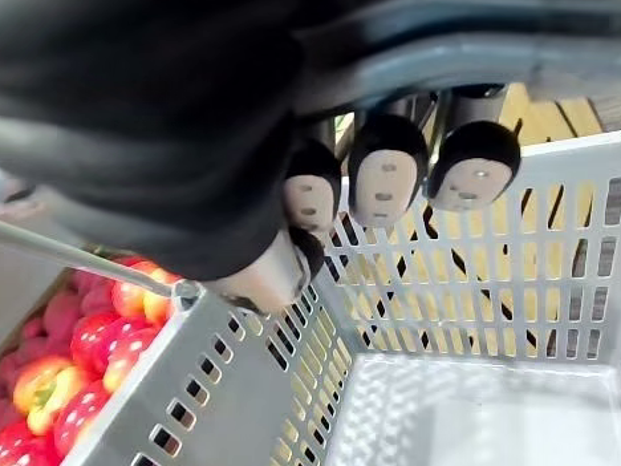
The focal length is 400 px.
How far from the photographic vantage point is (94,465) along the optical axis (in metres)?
0.162

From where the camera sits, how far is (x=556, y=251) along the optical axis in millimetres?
259

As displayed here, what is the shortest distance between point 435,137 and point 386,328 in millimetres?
285

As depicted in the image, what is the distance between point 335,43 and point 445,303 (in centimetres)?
28.3

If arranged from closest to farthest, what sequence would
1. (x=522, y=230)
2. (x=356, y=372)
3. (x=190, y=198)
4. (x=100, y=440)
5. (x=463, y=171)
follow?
(x=190, y=198)
(x=463, y=171)
(x=100, y=440)
(x=522, y=230)
(x=356, y=372)

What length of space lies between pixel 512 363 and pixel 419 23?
1.084ft

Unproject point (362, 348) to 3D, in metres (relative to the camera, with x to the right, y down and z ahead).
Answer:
(0.049, 0.109, 0.379)

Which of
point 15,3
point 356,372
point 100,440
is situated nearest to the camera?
point 15,3

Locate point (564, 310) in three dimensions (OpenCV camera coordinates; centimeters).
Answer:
(17.5, 5.3, 28.0)

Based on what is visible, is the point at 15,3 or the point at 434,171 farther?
the point at 434,171

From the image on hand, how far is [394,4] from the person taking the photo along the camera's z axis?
62mm

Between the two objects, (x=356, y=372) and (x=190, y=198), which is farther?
(x=356, y=372)

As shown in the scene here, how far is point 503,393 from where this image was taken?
0.314 metres

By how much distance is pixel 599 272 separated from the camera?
0.253 m

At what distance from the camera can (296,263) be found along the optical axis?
0.101m

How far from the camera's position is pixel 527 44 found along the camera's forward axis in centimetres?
6.3

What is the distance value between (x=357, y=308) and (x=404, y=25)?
0.304 metres

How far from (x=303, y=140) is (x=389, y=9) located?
0.107 feet

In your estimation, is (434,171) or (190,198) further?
(434,171)

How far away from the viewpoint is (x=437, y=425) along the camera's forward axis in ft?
1.035

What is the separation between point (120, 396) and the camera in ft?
0.603

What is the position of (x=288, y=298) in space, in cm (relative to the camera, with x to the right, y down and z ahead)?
(-0.6, 1.8, 10.8)

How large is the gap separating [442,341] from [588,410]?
10.7 cm
